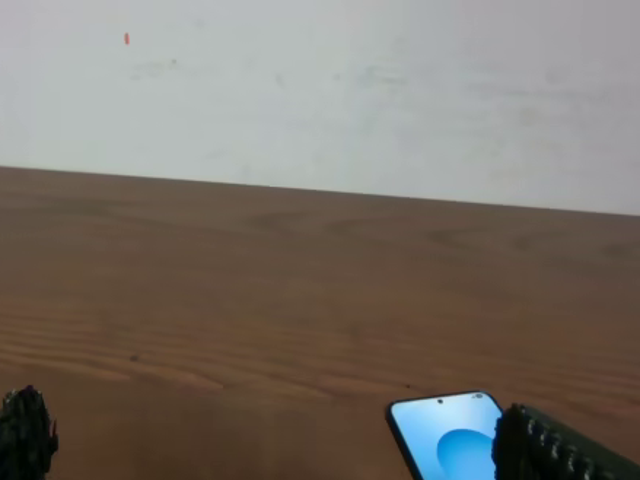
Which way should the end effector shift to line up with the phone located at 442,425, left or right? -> right
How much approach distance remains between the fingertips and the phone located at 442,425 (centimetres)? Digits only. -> 15.3
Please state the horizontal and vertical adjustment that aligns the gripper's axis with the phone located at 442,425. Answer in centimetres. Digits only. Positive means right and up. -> (10.7, -15.1)
